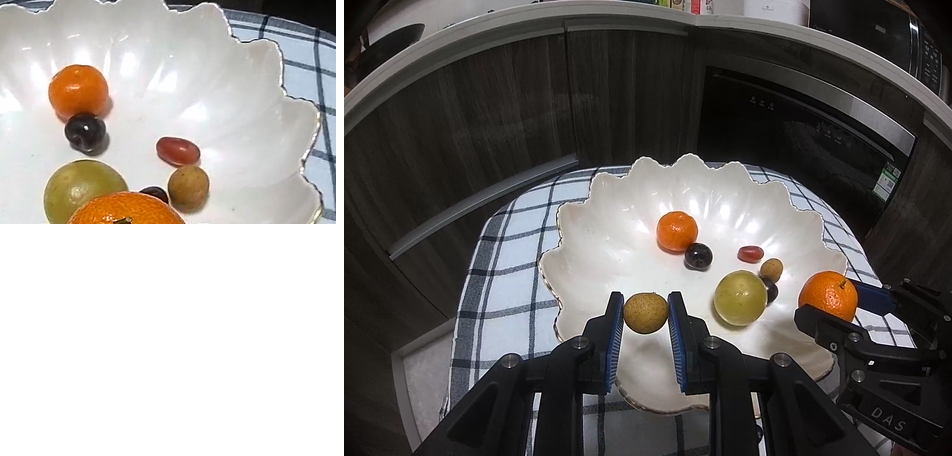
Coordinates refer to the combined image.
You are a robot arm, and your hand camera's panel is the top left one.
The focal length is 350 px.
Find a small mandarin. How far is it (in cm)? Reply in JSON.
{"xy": [77, 91], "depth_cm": 24.6}
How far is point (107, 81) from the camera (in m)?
0.29
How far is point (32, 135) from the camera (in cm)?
26.2
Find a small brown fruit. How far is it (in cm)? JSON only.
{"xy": [188, 186], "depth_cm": 19.8}
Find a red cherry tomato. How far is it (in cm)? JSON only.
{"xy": [178, 150], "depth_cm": 22.6}
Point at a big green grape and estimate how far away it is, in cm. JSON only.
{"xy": [80, 187], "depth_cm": 17.5}
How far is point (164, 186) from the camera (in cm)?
22.7
